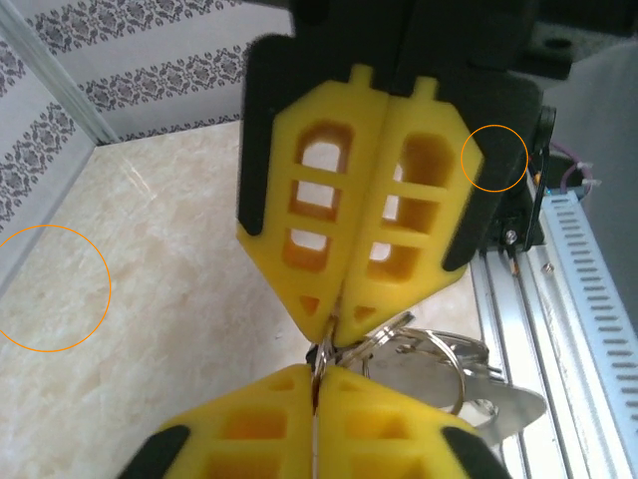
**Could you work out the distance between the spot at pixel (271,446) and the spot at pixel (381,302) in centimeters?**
Roughly 4.2 centimetres.

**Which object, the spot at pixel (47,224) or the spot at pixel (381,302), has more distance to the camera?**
The spot at pixel (47,224).

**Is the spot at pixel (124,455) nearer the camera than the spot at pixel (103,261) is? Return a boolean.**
True

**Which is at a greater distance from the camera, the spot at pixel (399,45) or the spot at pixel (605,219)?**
The spot at pixel (605,219).

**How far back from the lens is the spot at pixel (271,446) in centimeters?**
Roughly 6.0 centimetres.

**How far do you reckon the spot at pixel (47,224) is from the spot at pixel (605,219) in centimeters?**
Roughly 86.6 centimetres.

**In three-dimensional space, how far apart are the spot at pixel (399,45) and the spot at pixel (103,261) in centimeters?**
Roughly 64.1 centimetres.

